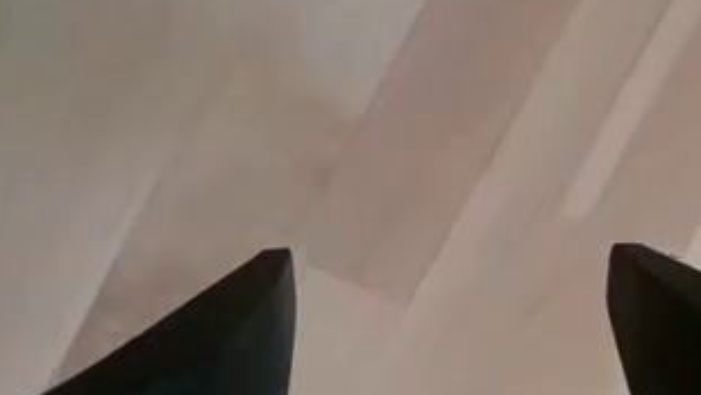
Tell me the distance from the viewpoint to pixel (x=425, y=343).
261 mm
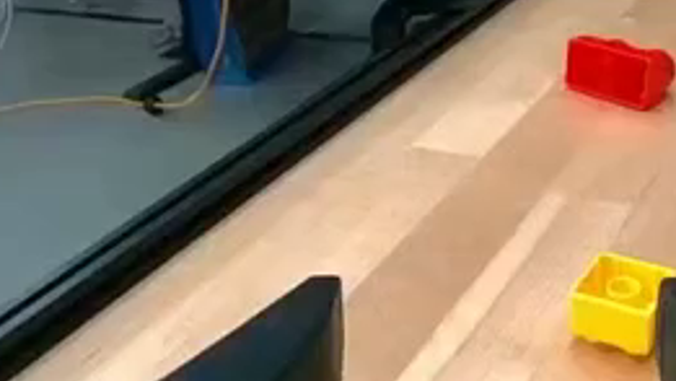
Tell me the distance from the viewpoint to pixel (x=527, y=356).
325 mm
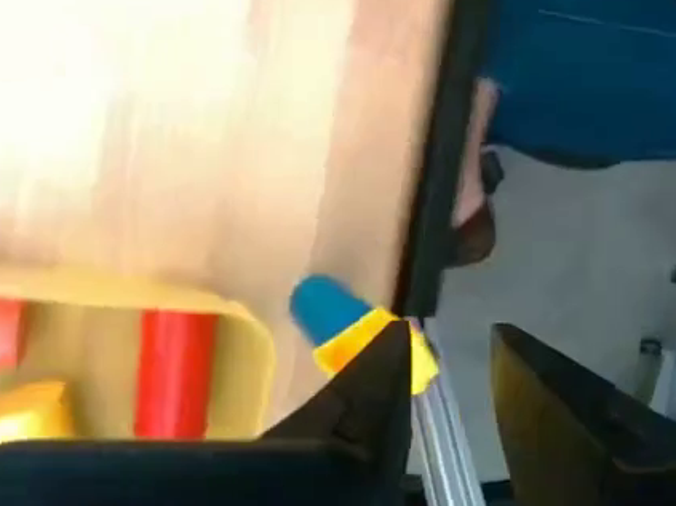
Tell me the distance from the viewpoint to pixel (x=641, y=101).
494 mm
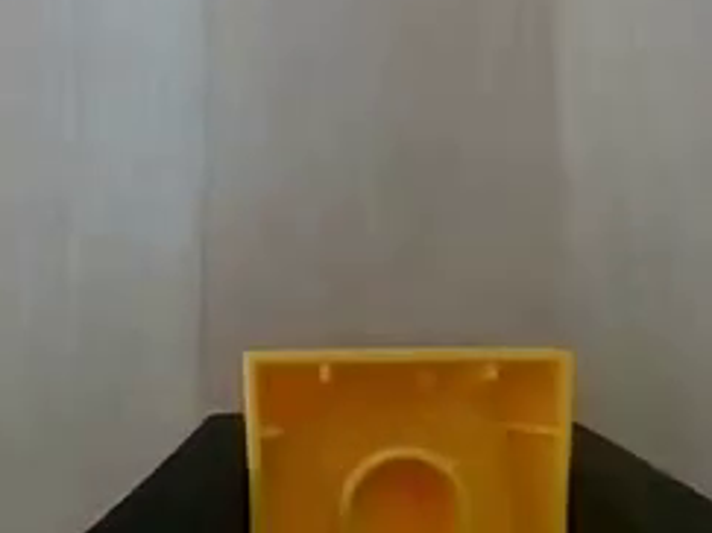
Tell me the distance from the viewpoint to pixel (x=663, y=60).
136 mm
